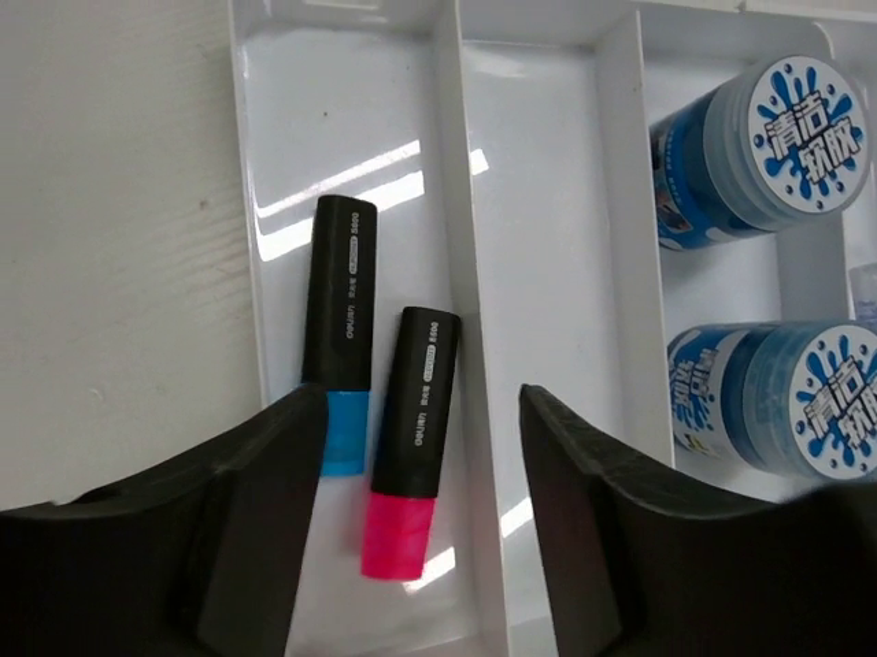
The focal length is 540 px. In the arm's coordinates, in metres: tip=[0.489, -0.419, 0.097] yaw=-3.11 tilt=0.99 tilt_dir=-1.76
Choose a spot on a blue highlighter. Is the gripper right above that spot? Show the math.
Blue highlighter: pixel (339, 349)
Where the gripper would land: (374, 388)
Gap right in the image ≈ -0.017 m
Gap up in the image ≈ 0.015 m
Image right, in the arm's axes = (cos(yaw), sin(yaw)) = (cos(-3.11), sin(-3.11)) = (-1.000, -0.032)
Image up, in the arm's axes = (-sin(yaw), cos(yaw)) = (0.032, -1.000)
Move = gap right × image right + gap up × image up = -0.017 × (-1.000, -0.032) + 0.015 × (0.032, -1.000) = (0.017, -0.014) m
Target = tip + move = (0.489, -0.419) + (0.017, -0.014) = (0.506, -0.433) m
Length of the move = √(0.017² + (-0.014)²) = 0.022 m
Lined up (within 0.02 m)? 0.022 ≥ 0.02, so no
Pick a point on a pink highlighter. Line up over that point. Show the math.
Pink highlighter: pixel (411, 438)
Where the gripper would land: (374, 388)
Gap right in the image ≈ 0.010 m
Gap up in the image ≈ -0.019 m
Image right, in the arm's axes = (cos(yaw), sin(yaw)) = (cos(-3.11), sin(-3.11)) = (-1.000, -0.032)
Image up, in the arm's axes = (-sin(yaw), cos(yaw)) = (0.032, -1.000)
Move = gap right × image right + gap up × image up = 0.010 × (-1.000, -0.032) + (-0.019) × (0.032, -1.000) = (-0.011, 0.019) m
Target = tip + move = (0.489, -0.419) + (-0.011, 0.019) = (0.478, -0.400) m
Length of the move = √((-0.011)² + 0.019²) = 0.022 m
Lined up to begin with (within 0.02 m)? 0.022 ≥ 0.02, so no
